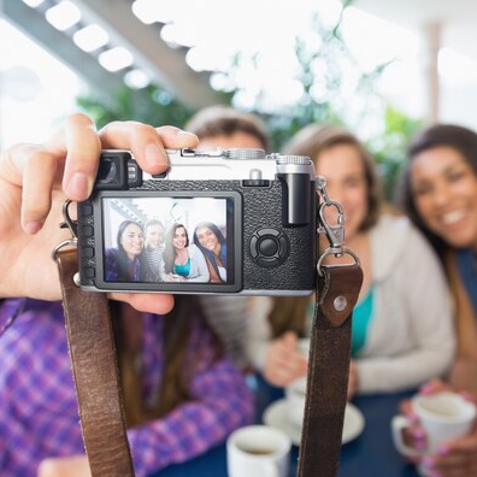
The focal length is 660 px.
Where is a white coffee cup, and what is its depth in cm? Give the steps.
Pixel: (435, 423)
Edge pixels: (396, 448), (469, 401)
Span in pixels = √((469 - 396)² + (448 - 401)²) = 87 px
Real span ≈ 11.6 cm
Distance = focal length × real span / span in pixels = 660 × 11.6 / 87 = 88.0 cm
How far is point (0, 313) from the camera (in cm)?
74.2
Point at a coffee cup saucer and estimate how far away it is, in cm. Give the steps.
Pixel: (295, 430)
Edge pixels: (263, 418), (363, 425)
Span in pixels = √((363 - 263)² + (425 - 418)²) = 100 px
Real span ≈ 14.9 cm
Distance = focal length × real span / span in pixels = 660 × 14.9 / 100 = 98.3 cm
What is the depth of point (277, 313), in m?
1.317
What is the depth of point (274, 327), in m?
1.324
